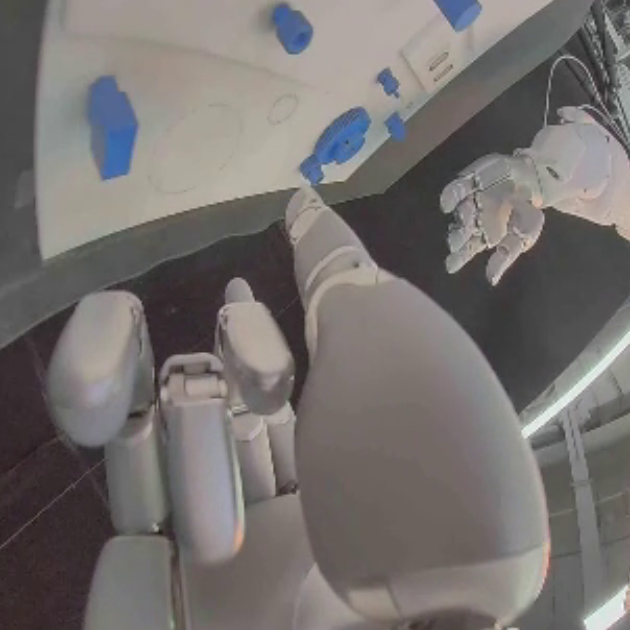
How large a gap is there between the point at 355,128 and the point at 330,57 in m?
0.107

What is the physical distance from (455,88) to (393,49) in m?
0.235

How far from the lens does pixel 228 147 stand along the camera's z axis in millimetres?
172

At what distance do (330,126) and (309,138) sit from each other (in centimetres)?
2.1

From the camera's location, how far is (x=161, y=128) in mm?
119

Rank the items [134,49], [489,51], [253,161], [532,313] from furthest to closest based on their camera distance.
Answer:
[532,313], [489,51], [253,161], [134,49]

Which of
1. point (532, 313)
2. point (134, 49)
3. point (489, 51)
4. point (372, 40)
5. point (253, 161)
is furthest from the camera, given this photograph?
point (532, 313)

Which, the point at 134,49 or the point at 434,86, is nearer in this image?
the point at 134,49

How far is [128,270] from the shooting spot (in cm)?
22.1

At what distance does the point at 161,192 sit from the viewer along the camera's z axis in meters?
0.163

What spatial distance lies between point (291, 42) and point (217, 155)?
0.324 feet

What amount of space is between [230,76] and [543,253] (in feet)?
4.469

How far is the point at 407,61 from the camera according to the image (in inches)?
7.57

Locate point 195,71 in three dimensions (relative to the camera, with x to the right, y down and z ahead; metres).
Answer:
(-0.055, -0.089, 0.104)

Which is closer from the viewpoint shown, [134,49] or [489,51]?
[134,49]

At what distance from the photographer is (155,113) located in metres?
0.108

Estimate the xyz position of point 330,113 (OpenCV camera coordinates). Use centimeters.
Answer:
(1.3, -13.9, 22.0)

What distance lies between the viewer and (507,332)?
1.094m

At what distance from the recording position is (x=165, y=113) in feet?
0.370

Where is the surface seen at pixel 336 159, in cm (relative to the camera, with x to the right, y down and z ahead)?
(2.1, -12.5, 26.8)

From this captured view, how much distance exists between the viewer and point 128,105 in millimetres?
79

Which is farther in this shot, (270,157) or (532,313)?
(532,313)
